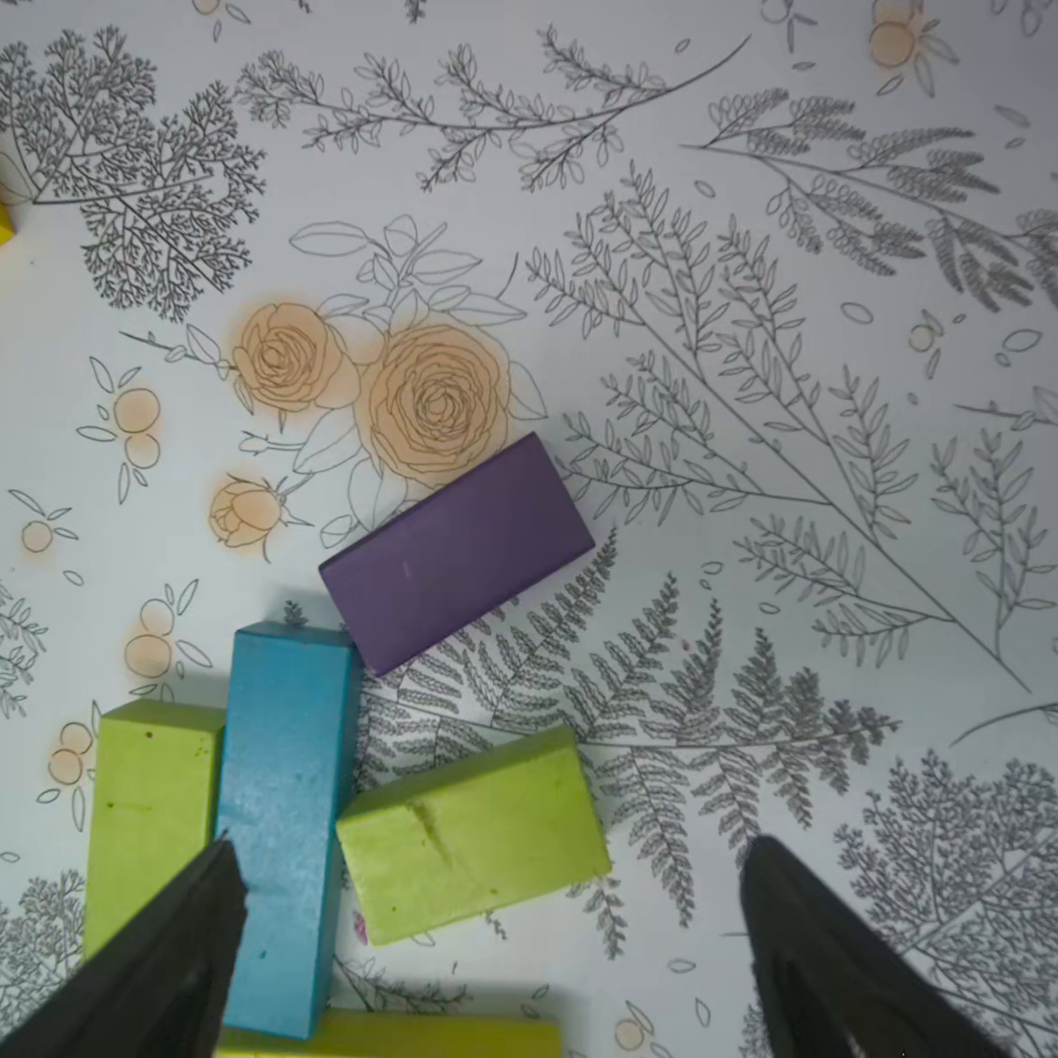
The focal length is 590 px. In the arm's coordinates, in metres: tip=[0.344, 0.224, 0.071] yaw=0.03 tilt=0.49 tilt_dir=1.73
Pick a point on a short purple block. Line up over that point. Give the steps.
Short purple block: pixel (456, 551)
Where the gripper would land: (500, 767)
Offset right in the picture ~ -0.011 m
Offset up in the picture ~ 0.047 m
Picture right, in the arm's axes = (cos(yaw), sin(yaw)) = (cos(0.03), sin(0.03)) = (1.000, 0.030)
Picture up, in the arm's axes = (-sin(yaw), cos(yaw)) = (-0.030, 1.000)
Move = offset right * picture right + offset up * picture up = -0.011 * (1.000, 0.030) + 0.047 * (-0.030, 1.000) = (-0.012, 0.047) m
New position = tip + move = (0.344, 0.224) + (-0.012, 0.047) = (0.332, 0.271) m
Distance to move = sqrt((-0.012)**2 + 0.047**2) = 0.049 m
Lined up already (within 0.02 m)? 0.049 >= 0.02, so no
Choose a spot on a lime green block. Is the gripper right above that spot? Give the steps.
Lime green block: pixel (471, 834)
Where the gripper would land: (500, 767)
Offset right in the picture ~ -0.006 m
Offset up in the picture ~ -0.015 m
Picture right, in the arm's axes = (cos(yaw), sin(yaw)) = (cos(0.03), sin(0.03)) = (1.000, 0.030)
Picture up, in the arm's axes = (-sin(yaw), cos(yaw)) = (-0.030, 1.000)
Move = offset right * picture right + offset up * picture up = -0.006 * (1.000, 0.030) + (-0.015) * (-0.030, 1.000) = (-0.006, -0.015) m
New position = tip + move = (0.344, 0.224) + (-0.006, -0.015) = (0.338, 0.209) m
Distance to move = sqrt((-0.006)**2 + (-0.015)**2) = 0.016 m
Lined up (within 0.02 m)? 0.016 < 0.02, so yes
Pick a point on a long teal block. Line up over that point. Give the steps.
Long teal block: pixel (285, 824)
Where the gripper would land: (500, 767)
Offset right in the picture ~ -0.052 m
Offset up in the picture ~ -0.014 m
Picture right, in the arm's axes = (cos(yaw), sin(yaw)) = (cos(0.03), sin(0.03)) = (1.000, 0.030)
Picture up, in the arm's axes = (-sin(yaw), cos(yaw)) = (-0.030, 1.000)
Move = offset right * picture right + offset up * picture up = -0.052 * (1.000, 0.030) + (-0.014) * (-0.030, 1.000) = (-0.052, -0.016) m
New position = tip + move = (0.344, 0.224) + (-0.052, -0.016) = (0.292, 0.208) m
Distance to move = sqrt((-0.052)**2 + (-0.016)**2) = 0.054 m
Lined up already (within 0.02 m)? 0.054 >= 0.02, so no
